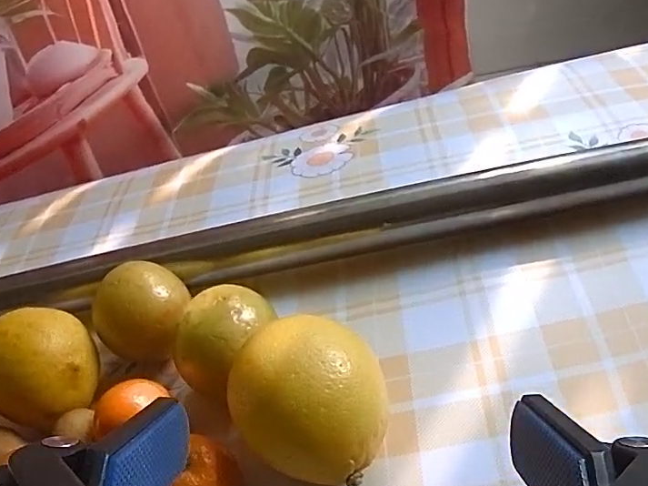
[request] If this photo were printed on thin paper and viewed from the printed side, on which side would the long metal rod at 477,200 be: right or left?
[reply] right
[request] Someone faces the lens and wants the biggest lemon at 305,385. Starting from the long metal rod at 477,200, which way should they reach, their right or left?
[reply] right
